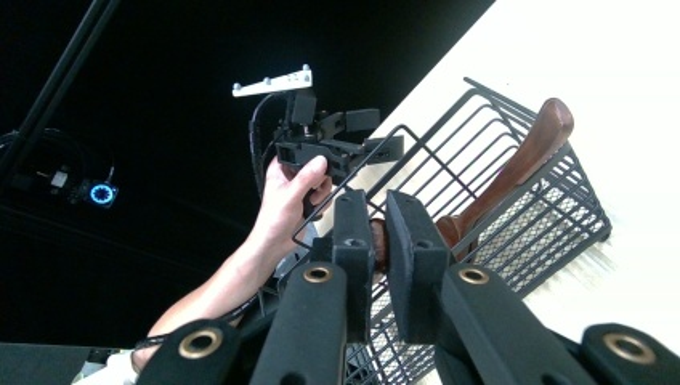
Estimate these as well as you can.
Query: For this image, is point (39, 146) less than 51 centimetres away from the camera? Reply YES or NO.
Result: NO.
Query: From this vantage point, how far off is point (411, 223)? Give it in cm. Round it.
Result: 9 centimetres.
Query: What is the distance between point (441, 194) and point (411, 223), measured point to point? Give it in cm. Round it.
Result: 29 centimetres.
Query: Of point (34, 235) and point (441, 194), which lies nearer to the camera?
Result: Point (441, 194).
